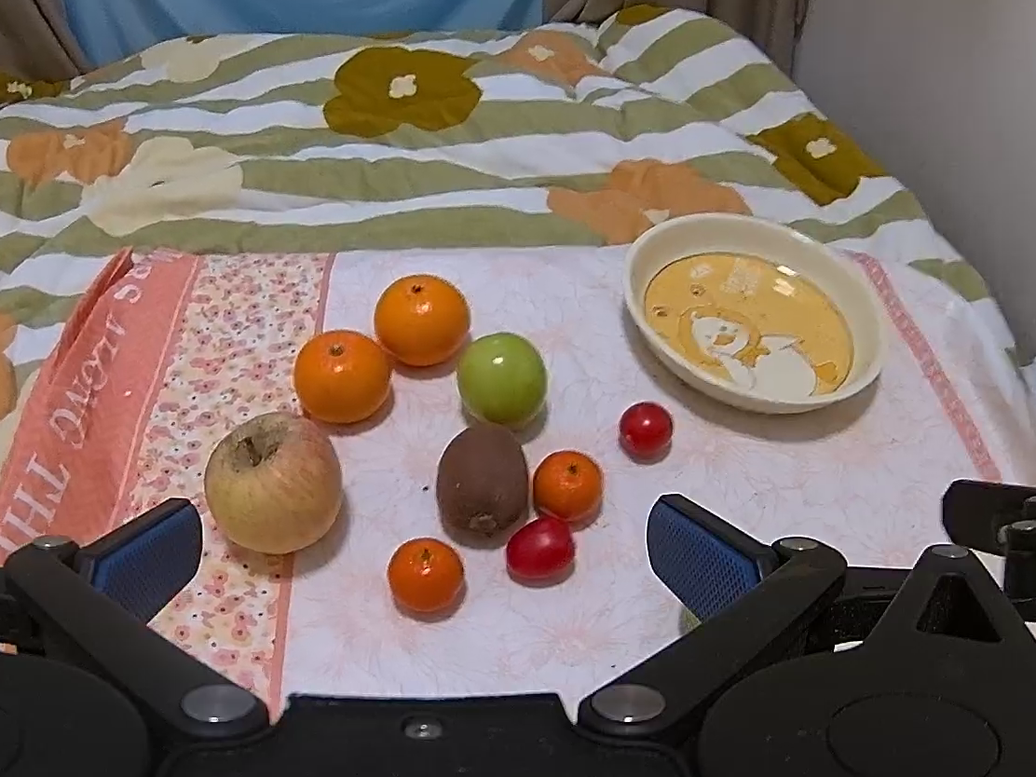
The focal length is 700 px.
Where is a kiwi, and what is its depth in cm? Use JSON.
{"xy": [483, 484], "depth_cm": 34.4}
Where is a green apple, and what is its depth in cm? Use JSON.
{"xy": [502, 380], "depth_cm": 38.3}
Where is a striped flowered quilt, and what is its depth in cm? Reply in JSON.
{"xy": [344, 147], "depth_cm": 100.3}
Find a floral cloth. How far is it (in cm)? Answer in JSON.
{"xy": [577, 632], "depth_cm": 31.4}
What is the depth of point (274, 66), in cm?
116.8
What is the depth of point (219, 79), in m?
1.19
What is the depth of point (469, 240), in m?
0.83
